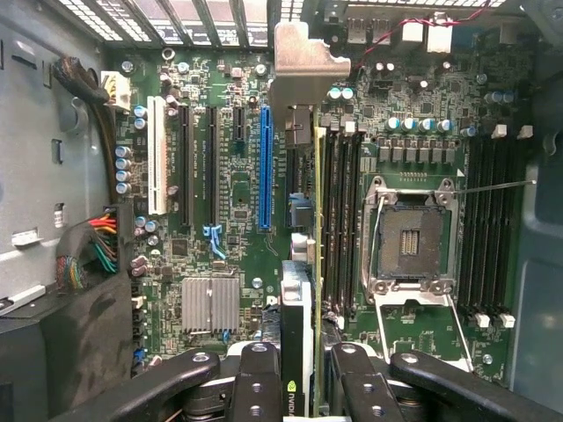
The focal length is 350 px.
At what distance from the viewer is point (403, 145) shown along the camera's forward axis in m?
0.269

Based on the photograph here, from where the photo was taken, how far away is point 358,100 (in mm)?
265

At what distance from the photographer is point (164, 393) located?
0.085 meters

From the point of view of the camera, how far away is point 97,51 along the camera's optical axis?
0.246m

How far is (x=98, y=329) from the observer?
0.205 m

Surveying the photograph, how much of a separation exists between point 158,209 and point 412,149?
19.8 centimetres

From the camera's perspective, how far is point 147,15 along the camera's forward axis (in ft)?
0.682

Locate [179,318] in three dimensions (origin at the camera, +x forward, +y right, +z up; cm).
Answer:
(27.9, -8.1, -8.4)

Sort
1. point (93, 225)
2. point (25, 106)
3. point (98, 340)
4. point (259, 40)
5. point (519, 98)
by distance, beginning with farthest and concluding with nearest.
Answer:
point (519, 98) → point (259, 40) → point (93, 225) → point (98, 340) → point (25, 106)

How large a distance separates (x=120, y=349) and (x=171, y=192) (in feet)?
0.377

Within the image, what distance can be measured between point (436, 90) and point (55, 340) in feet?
0.974

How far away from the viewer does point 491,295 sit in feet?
0.919

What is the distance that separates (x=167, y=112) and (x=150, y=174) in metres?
0.048

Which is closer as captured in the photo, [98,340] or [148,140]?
[98,340]

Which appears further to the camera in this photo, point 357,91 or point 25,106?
point 357,91

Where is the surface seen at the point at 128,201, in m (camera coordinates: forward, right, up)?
(0.266, -0.117, 0.010)

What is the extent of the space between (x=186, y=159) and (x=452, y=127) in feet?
0.680

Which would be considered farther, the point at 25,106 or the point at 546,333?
the point at 546,333

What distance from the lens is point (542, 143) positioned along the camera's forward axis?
260mm

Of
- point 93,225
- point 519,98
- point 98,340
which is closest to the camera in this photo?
point 98,340

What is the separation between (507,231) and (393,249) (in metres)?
0.093

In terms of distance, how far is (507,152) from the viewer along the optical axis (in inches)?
10.56

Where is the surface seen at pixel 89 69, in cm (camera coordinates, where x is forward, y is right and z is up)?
(23.8, -13.3, 10.1)
